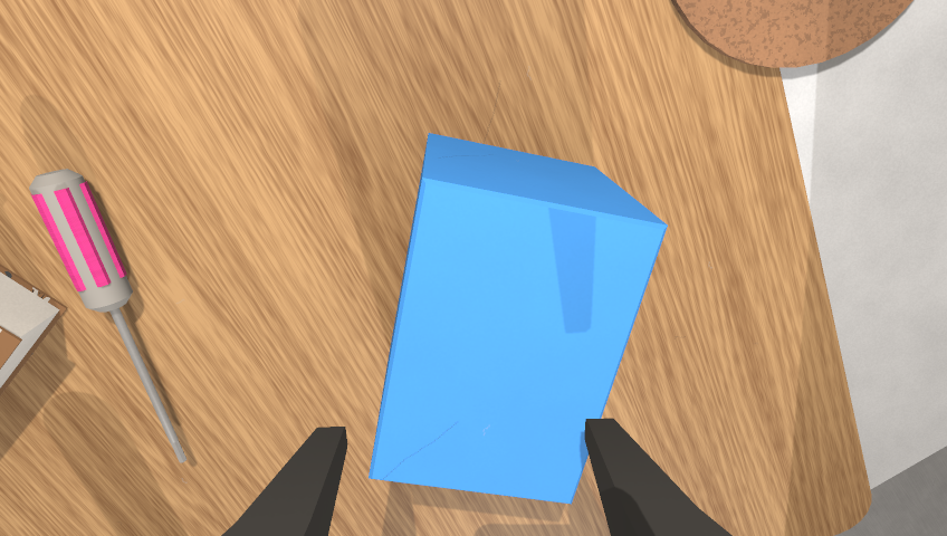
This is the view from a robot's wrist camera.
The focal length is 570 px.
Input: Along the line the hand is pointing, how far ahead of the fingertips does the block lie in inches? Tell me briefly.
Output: 0.5 inches from the fingertips.
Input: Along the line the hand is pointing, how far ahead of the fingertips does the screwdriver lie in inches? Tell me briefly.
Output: 2.5 inches from the fingertips.
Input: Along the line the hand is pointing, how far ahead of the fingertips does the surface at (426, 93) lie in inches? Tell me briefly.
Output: 3.2 inches from the fingertips.
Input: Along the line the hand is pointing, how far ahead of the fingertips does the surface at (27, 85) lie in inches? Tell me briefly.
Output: 3.1 inches from the fingertips.
